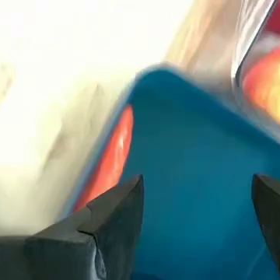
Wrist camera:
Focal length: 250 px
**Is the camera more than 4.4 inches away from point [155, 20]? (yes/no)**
yes

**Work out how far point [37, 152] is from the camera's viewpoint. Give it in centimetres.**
about 21.6 centimetres

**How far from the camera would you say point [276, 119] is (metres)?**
about 0.193 metres

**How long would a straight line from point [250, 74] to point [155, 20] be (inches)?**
about 3.6 inches

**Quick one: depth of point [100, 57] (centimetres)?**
about 20.8 centimetres

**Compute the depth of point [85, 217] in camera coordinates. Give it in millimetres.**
about 70 millimetres

